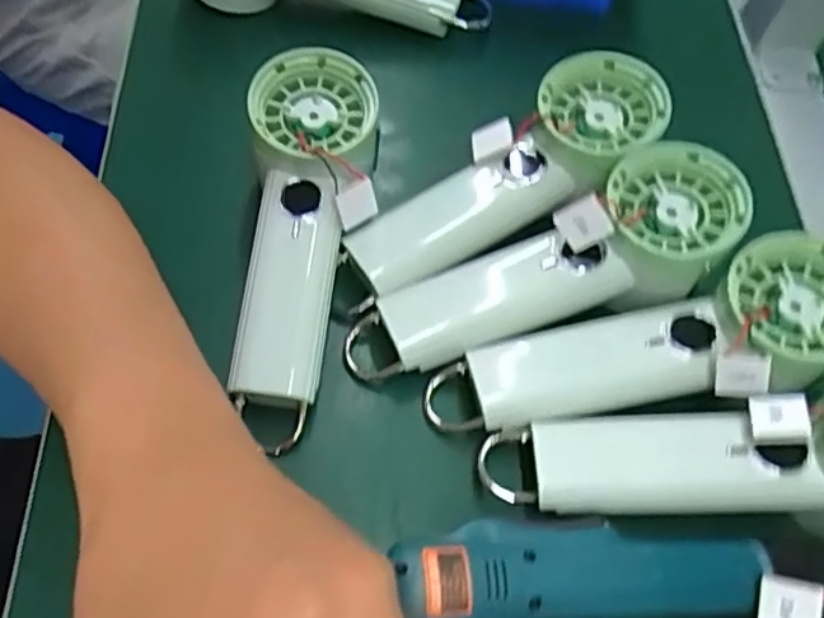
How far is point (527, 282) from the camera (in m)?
0.317
